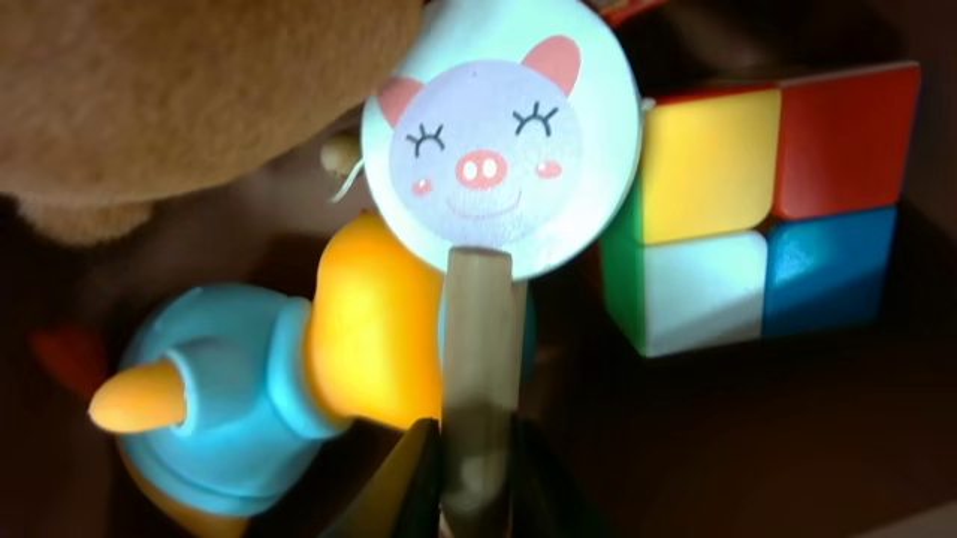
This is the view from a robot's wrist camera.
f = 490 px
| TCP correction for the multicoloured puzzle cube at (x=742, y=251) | 55 mm right, then 32 mm up |
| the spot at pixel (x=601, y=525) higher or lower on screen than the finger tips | lower |
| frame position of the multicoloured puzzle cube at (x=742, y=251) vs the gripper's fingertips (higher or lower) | higher |
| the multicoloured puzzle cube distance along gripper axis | 20 mm |
